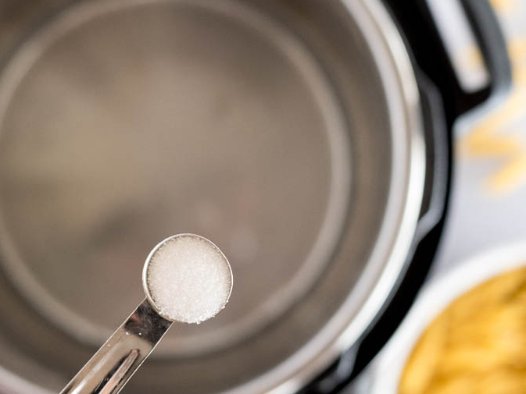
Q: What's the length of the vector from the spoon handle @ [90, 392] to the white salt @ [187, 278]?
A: About 49 millimetres.
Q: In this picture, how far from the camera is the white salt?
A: About 358 millimetres.
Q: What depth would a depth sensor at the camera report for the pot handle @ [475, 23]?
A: About 443 millimetres.
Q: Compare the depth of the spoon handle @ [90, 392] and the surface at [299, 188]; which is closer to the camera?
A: The spoon handle @ [90, 392].
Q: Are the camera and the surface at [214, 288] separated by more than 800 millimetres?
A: Nope.
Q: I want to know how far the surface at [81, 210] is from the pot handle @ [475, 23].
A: About 209 millimetres.
